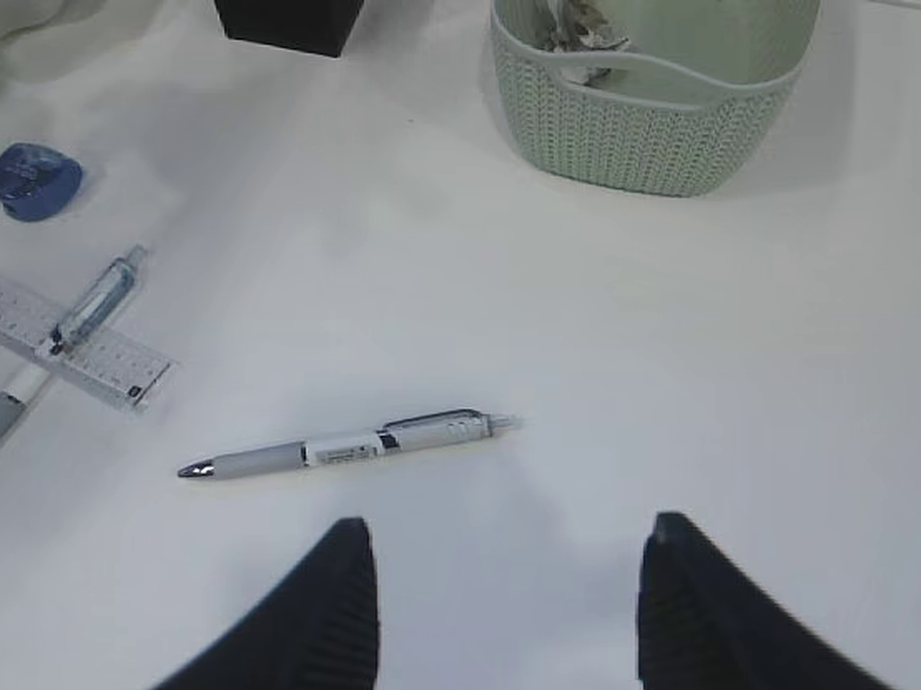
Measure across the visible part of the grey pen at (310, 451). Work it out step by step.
Real span ≈ 14.9 cm
Edge pixels: (178, 474), (513, 417)
Apparent span = √((513 − 178)² + (474 − 417)²) = 340 px
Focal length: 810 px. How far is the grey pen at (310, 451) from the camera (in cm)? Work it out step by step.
Distance = focal length × real span ÷ apparent span = 810 × 14.9 ÷ 340 = 35.5 cm
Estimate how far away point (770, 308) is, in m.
0.41
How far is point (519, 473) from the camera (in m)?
0.37
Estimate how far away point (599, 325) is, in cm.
40.6
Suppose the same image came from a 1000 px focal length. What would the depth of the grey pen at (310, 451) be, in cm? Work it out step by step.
Distance = focal length × real span ÷ apparent span = 1000 × 14.9 ÷ 340 = 43.8 cm
